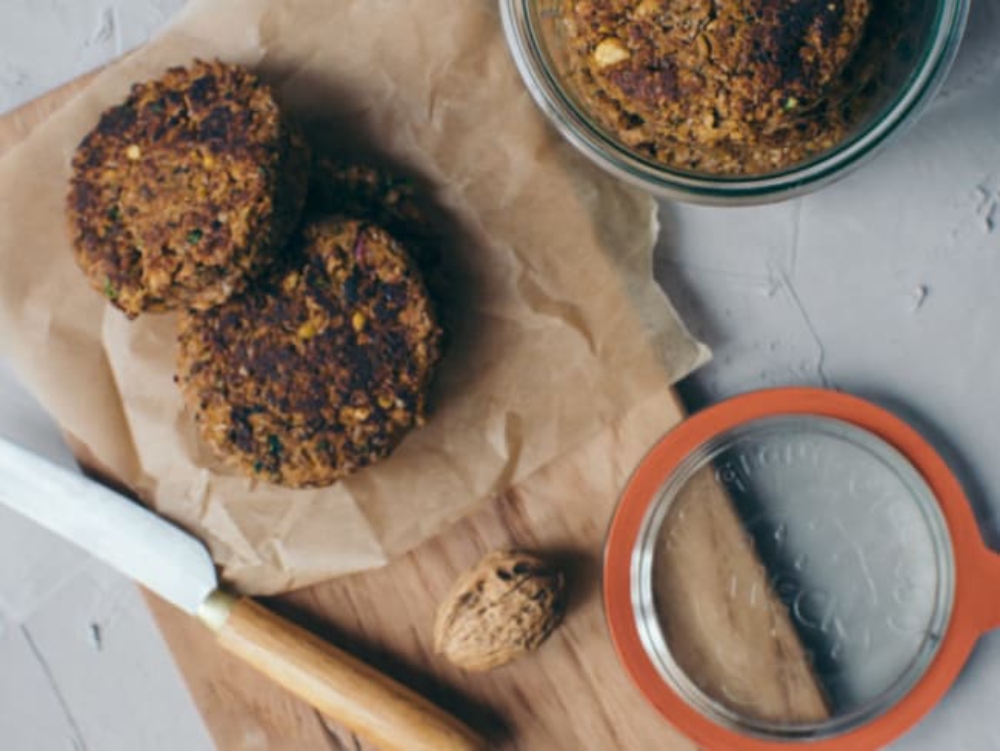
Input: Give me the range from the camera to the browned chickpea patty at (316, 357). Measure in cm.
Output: ~43.4 cm
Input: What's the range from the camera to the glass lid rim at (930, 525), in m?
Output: ~0.465 m
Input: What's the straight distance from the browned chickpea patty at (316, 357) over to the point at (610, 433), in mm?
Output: ~87 mm
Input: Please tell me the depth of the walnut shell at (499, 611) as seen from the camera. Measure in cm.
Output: ~44.9 cm
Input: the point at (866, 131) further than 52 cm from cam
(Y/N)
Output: N
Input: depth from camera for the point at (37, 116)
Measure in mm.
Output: ~465 mm
